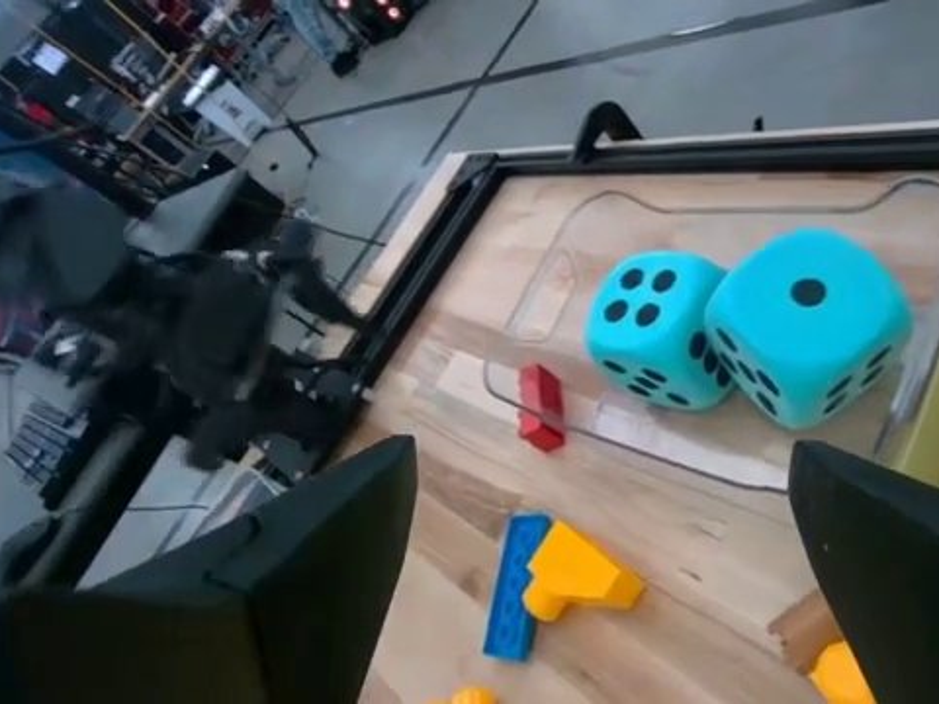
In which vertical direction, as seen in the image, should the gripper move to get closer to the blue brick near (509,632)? down
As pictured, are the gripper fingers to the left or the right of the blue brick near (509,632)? right
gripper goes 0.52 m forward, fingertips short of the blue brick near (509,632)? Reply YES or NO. NO.
